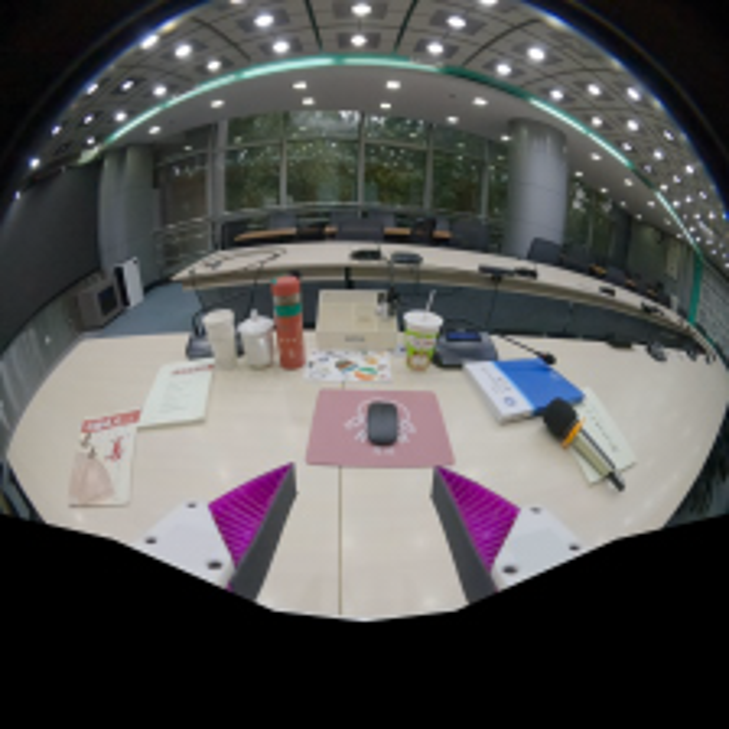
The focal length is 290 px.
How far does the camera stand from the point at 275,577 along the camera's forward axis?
0.28 m

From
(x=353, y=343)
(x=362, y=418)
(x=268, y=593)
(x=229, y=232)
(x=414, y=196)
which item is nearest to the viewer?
(x=268, y=593)

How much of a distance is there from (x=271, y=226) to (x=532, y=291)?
3701 mm

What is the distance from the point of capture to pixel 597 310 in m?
2.65

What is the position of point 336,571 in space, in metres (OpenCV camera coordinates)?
(-0.037, 0.273, 0.299)

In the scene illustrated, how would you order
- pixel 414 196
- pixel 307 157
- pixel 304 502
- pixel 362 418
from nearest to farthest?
pixel 304 502
pixel 362 418
pixel 307 157
pixel 414 196

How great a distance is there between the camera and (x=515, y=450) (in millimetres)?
483

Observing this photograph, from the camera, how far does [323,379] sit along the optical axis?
2.192 feet

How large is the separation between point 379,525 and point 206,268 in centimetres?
202.2

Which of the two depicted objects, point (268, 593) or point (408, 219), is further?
point (408, 219)

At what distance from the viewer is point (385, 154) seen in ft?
13.47

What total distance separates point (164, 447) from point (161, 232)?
18.147 feet

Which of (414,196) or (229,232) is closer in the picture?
(229,232)

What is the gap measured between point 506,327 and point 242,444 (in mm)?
3066

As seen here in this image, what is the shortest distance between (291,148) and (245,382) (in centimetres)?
504.0

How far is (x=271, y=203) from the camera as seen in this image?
4272mm

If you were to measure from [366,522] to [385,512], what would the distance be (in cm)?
3.4

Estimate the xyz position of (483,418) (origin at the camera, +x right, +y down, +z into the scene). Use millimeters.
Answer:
(252, 116, 564)

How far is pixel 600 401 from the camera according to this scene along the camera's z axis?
0.57 m

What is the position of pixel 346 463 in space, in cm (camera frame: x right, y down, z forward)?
(-3.1, 16.9, 46.0)

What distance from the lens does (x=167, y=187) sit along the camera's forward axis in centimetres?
346.3

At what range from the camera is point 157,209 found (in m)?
3.60
